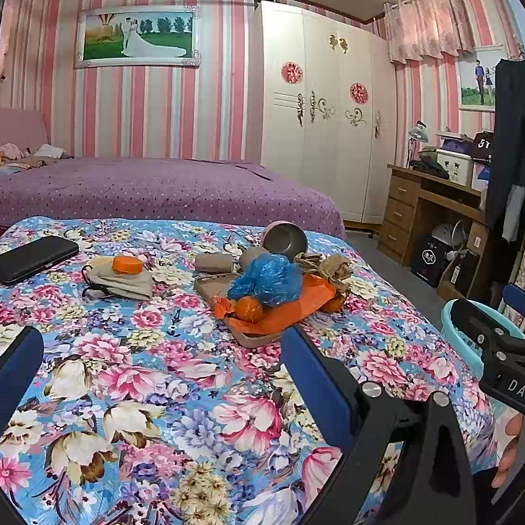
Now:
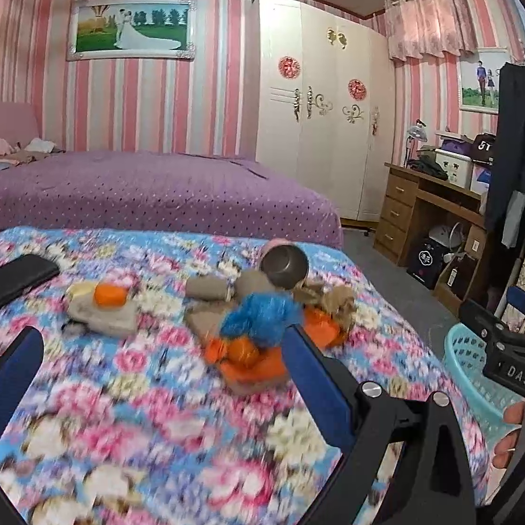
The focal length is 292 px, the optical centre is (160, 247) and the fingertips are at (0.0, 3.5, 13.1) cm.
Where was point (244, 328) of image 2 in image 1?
[249, 288]
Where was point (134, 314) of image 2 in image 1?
[149, 282]
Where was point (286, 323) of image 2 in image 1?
[286, 282]
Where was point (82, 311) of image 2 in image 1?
[101, 278]
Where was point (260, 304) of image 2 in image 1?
[262, 266]
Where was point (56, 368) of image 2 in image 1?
[78, 324]
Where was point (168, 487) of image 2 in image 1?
[184, 421]
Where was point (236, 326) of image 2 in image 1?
[241, 288]
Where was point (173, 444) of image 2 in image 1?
[187, 382]
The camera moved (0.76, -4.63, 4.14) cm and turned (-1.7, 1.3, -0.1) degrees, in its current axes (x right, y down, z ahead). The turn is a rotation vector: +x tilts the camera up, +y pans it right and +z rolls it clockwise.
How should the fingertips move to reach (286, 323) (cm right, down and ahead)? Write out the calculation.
In image 1: (286, 282)
Lens distortion: too large to triangulate
Estimated depth ≈ 26.7 cm
Right of the camera ≈ 12.8 cm
Down from the camera ≈ 7.7 cm
Offset = (right, down, depth) − fingertips = (12.8, 7.7, 26.7) − (0.0, 3.5, 13.1) = (12.8, 4.2, 13.6) cm
Would closing now pinch that exact spot? no
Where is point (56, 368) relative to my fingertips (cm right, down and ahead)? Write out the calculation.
In image 1: (78, 324)
Lens distortion: too large to triangulate
Estimated depth ≈ 26.3 cm
Right of the camera ≈ -10.5 cm
Down from the camera ≈ 12.2 cm
Offset = (right, down, depth) − fingertips = (-10.5, 12.2, 26.3) − (0.0, 3.5, 13.1) = (-10.5, 8.7, 13.2) cm
Would closing now pinch that exact spot? no
